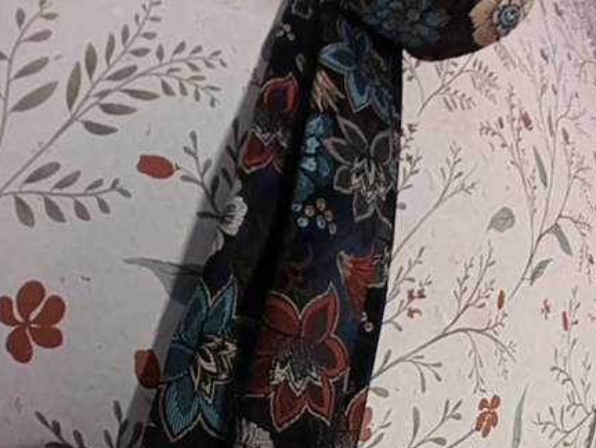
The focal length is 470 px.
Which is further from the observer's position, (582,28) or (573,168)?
(582,28)

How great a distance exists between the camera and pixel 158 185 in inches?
4.42

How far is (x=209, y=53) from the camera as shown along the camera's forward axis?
128 mm

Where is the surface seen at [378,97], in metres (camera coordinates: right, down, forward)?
(0.026, -0.040, 0.146)

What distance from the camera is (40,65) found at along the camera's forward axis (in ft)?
0.326

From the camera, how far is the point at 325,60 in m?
0.138

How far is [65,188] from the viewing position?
9.9 centimetres

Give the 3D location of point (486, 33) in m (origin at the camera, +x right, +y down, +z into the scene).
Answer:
(0.063, -0.062, 0.140)

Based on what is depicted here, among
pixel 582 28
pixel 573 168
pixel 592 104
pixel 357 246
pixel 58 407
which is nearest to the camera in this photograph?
pixel 58 407

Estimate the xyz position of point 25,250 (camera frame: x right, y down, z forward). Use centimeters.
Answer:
(-5.9, 0.6, 9.1)

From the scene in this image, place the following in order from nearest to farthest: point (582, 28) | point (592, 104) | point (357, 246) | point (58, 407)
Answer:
1. point (58, 407)
2. point (357, 246)
3. point (592, 104)
4. point (582, 28)

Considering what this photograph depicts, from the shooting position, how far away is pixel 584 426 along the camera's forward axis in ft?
0.745

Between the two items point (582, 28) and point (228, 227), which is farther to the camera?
point (582, 28)

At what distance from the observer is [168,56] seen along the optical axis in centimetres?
12.0

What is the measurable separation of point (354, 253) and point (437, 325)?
55mm

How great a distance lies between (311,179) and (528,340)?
0.143m

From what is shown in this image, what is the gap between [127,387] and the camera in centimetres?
9.8

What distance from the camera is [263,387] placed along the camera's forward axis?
0.103 m

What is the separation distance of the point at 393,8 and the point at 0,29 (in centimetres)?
11.5

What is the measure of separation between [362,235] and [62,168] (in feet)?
0.266

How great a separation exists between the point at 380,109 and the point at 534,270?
12.3 centimetres

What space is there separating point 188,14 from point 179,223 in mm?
63

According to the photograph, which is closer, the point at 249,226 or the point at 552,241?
the point at 249,226
